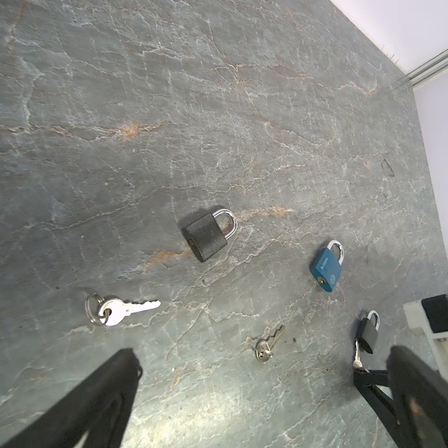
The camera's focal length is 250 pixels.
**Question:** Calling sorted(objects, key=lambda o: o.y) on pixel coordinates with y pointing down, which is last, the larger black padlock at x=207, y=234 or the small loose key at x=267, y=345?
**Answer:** the small loose key

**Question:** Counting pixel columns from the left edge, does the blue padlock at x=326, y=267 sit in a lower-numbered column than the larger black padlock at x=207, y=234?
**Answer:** no

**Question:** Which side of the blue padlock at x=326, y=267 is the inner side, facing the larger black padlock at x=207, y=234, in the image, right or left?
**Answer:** left

